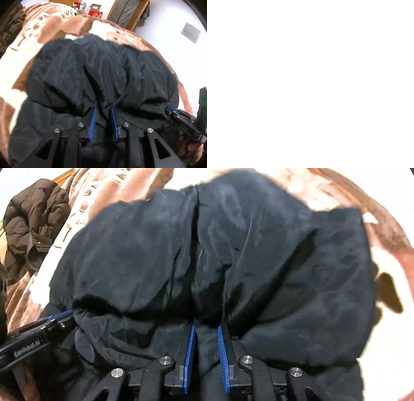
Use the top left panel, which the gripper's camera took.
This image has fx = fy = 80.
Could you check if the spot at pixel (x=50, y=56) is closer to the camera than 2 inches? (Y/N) N
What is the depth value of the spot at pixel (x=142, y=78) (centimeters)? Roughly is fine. I'd say 13 centimeters.
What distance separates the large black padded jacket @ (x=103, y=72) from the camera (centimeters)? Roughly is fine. The depth is 12 centimeters.
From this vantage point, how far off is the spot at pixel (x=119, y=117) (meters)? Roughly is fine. Looks like 0.09 meters.
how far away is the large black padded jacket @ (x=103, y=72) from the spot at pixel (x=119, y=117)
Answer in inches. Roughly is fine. It's about 3 inches.
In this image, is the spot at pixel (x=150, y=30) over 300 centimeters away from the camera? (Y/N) N
